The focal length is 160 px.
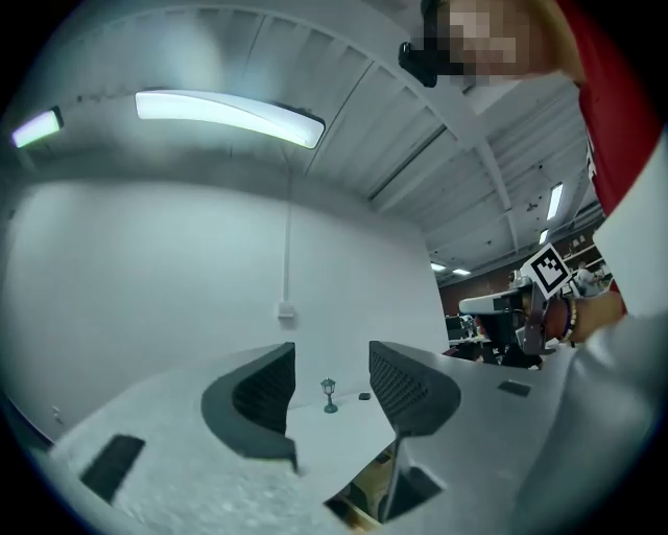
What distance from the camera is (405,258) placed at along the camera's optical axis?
1803mm

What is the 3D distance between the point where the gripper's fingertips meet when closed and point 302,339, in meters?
0.92

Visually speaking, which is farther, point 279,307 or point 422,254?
point 422,254

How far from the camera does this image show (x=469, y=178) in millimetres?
1482

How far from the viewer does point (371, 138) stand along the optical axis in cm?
112.4

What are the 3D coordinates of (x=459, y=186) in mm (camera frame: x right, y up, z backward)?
(1664, 1062, -1634)

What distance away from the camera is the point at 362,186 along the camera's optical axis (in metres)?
1.65

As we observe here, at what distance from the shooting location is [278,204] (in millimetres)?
1171

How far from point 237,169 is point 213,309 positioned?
1.13m

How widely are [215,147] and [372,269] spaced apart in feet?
5.91

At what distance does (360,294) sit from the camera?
4.146 feet

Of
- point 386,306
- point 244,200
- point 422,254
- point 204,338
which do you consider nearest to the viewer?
point 204,338

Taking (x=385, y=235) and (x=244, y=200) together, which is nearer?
(x=244, y=200)

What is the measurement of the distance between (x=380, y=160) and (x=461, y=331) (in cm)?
403.6

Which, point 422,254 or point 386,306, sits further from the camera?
point 422,254

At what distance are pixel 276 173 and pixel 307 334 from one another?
137.2 cm

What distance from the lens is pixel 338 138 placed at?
3.673 feet

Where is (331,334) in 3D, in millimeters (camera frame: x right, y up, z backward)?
(-20, -467, -1019)

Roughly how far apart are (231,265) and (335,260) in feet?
2.47

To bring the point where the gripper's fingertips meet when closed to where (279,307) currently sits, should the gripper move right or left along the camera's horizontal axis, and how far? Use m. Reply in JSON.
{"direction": "left", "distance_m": 0.332}

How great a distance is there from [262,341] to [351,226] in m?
1.22

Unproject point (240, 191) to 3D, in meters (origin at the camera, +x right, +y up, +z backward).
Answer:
(-0.720, 0.574, -1.040)

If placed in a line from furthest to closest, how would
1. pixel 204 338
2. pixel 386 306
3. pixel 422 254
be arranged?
1. pixel 422 254
2. pixel 386 306
3. pixel 204 338

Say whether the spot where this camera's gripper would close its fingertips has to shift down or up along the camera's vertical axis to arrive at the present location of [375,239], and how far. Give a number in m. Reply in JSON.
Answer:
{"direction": "up", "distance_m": 0.334}

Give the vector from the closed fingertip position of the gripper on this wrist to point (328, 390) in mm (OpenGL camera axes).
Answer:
(-41, -617, -613)

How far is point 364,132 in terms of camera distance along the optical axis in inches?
42.14

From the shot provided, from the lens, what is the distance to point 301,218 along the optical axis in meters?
1.24
